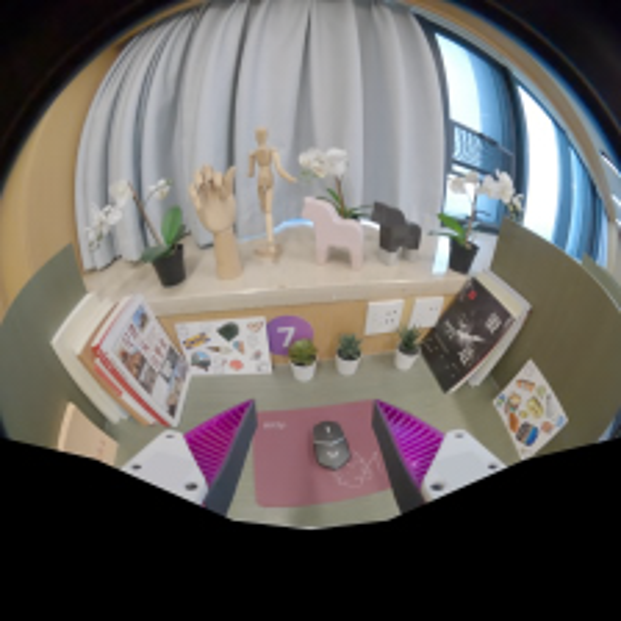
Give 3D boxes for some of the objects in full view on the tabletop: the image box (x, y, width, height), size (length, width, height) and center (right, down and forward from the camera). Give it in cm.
- small potted succulent: [288, 338, 28, 45]; [5.4, 4.6, 9.5]; [-1.9, 11.7, 53.8] cm
- small potted succulent: [394, 327, 25, 44]; [10.8, 7.0, 10.1]; [24.5, 8.3, 57.6] cm
- small potted succulent: [335, 333, 25, 41]; [5.6, 4.4, 9.6]; [8.6, 10.7, 54.9] cm

